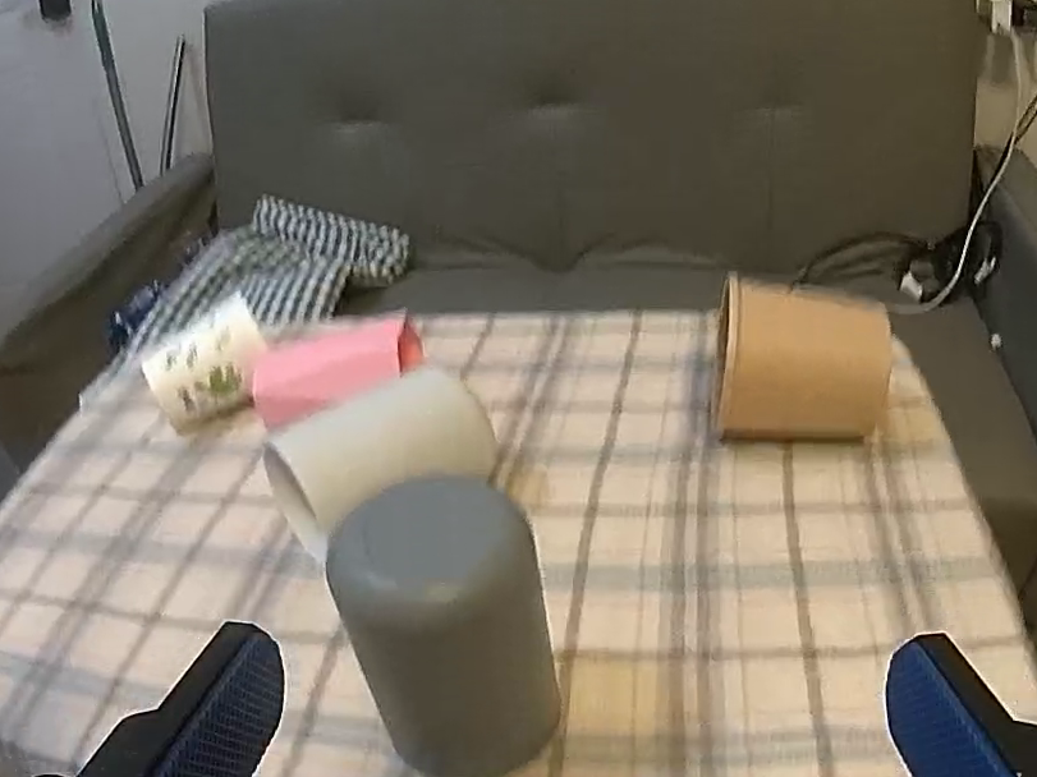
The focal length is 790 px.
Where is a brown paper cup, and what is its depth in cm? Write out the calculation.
Location: (804, 359)
Edge pixels: (801, 437), (806, 290)
Size in pixels = sqrt((806 - 801)^2 + (437 - 290)^2) = 147 px
Real size: about 7.8 cm
Depth = focal length * real size / size in pixels = 790 * 7.8 / 147 = 41.9 cm
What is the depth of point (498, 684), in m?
0.246
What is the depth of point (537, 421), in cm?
46.3
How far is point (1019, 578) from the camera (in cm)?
72.3
